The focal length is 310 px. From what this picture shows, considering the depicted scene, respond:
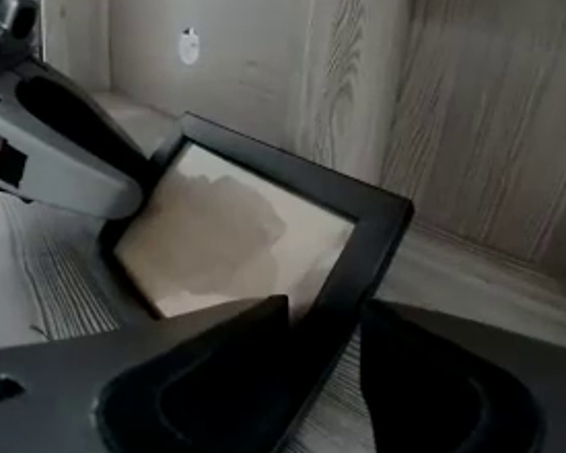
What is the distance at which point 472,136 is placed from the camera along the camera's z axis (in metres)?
0.200

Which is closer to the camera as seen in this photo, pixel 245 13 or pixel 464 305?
pixel 464 305

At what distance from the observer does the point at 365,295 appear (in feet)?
0.361

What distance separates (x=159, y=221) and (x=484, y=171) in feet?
0.748

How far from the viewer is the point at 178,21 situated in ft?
1.217

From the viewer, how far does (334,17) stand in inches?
4.83

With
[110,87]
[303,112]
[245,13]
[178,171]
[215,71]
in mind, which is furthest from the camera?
[110,87]

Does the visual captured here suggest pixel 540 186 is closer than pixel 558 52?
No

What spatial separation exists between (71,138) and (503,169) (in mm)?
304

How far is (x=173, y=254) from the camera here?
0.535 ft

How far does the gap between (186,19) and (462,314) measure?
454mm

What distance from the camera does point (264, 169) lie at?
14.7 cm

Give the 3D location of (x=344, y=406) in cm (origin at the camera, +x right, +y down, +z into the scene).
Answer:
(2.5, 8.1, 13.3)

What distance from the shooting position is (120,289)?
0.577 ft

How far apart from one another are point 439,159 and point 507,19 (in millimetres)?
119

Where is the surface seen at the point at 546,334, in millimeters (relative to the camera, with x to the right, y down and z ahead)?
(156, 76, 153)

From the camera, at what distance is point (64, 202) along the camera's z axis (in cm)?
14.1

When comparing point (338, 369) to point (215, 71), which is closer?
point (338, 369)

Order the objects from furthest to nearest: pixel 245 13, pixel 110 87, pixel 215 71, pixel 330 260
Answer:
1. pixel 110 87
2. pixel 215 71
3. pixel 245 13
4. pixel 330 260

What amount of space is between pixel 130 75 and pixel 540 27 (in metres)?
0.619

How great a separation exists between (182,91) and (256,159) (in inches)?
13.53

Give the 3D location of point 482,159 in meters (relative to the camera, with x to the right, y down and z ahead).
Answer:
(0.151, -0.045, 0.202)

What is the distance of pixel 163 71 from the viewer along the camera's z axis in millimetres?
436
